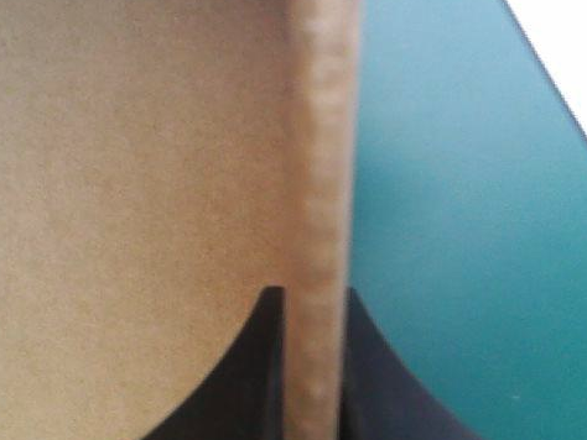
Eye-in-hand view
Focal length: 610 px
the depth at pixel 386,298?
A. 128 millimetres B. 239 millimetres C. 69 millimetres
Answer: B
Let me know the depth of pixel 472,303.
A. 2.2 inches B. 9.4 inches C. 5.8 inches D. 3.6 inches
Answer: B
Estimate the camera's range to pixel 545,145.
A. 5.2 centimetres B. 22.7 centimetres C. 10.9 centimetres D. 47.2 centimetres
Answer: B
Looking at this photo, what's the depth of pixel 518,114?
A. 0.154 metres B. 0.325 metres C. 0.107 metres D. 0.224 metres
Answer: D
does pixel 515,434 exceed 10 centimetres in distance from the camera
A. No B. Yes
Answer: B
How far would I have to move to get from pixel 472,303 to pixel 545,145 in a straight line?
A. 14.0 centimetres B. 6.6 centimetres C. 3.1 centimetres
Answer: B
